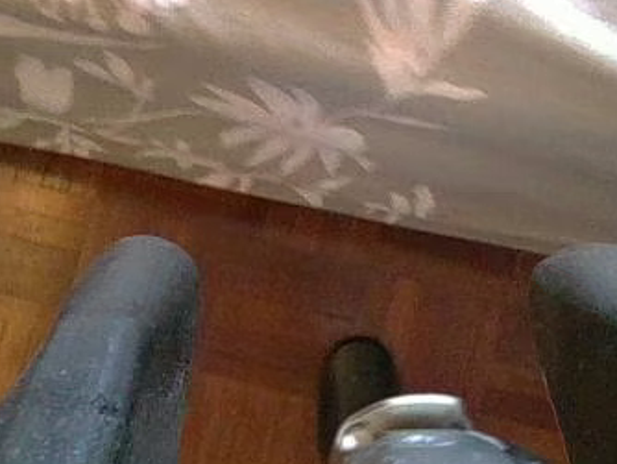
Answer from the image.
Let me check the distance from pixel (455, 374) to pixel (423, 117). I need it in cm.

approximately 42.7 cm

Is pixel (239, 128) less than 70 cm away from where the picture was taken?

yes

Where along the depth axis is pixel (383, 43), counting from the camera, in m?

approximately 0.283 m

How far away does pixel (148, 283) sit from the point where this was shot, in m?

approximately 0.087 m

